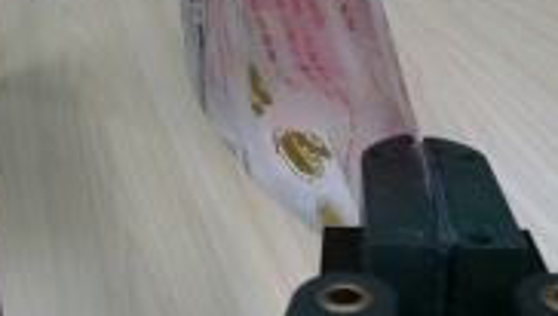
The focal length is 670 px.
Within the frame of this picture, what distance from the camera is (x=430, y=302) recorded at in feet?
0.268

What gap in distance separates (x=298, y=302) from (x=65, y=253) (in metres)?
0.311

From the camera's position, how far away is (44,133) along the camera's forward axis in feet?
1.397

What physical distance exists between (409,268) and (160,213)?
11.74 inches

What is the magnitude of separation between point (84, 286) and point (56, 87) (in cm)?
16.2

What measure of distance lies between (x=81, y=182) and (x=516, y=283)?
34.5cm

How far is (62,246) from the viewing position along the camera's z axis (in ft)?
1.197

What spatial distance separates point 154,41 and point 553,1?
276mm

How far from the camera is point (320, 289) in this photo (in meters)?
0.075

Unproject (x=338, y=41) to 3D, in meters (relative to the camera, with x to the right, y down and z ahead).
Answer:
(0.012, -0.024, 0.135)

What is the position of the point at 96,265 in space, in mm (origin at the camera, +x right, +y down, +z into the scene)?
(-91, 55, 353)

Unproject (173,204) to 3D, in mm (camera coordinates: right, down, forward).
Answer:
(-56, 25, 371)

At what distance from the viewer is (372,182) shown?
0.313ft

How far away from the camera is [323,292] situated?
7.4 centimetres

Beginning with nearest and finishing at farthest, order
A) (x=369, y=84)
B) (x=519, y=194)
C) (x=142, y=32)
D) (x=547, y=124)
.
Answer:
(x=369, y=84) < (x=519, y=194) < (x=547, y=124) < (x=142, y=32)

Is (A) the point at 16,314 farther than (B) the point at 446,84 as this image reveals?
No

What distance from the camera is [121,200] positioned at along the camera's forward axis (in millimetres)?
380

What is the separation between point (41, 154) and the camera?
414 millimetres

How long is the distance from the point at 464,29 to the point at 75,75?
0.260 m

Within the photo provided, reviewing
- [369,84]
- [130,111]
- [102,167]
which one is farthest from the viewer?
[130,111]

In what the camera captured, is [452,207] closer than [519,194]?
Yes

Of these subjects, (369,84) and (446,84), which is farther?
(446,84)

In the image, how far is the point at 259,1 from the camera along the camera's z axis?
0.166m
